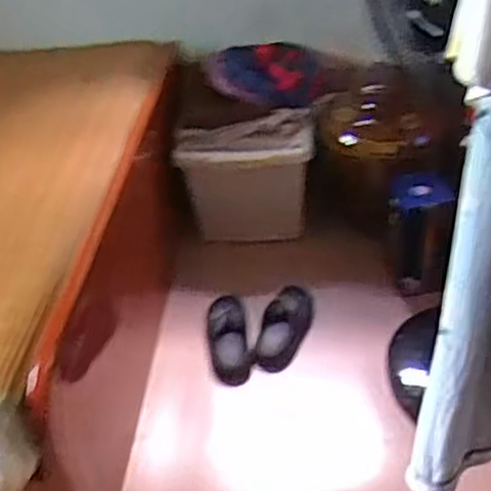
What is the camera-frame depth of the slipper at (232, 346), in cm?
183.9
